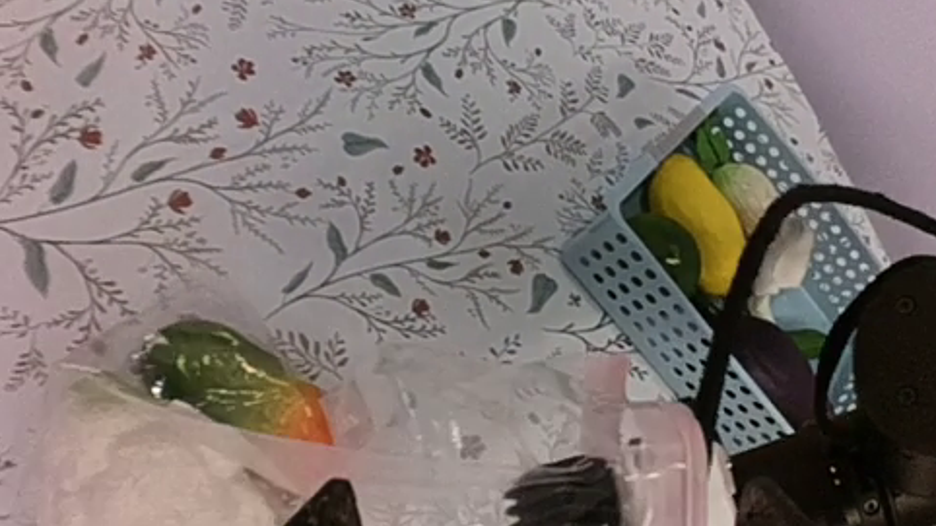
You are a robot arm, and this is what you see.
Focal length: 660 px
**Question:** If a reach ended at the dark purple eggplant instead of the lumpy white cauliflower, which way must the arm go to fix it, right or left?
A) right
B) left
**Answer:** B

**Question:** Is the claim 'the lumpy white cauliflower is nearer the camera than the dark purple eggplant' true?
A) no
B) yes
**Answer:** B

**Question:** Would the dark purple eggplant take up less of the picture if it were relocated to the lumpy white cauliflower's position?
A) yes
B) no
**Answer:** B

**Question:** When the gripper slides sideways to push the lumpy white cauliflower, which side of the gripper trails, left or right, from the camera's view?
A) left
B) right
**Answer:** B

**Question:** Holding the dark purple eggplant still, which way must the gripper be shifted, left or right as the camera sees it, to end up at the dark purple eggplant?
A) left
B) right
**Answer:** B

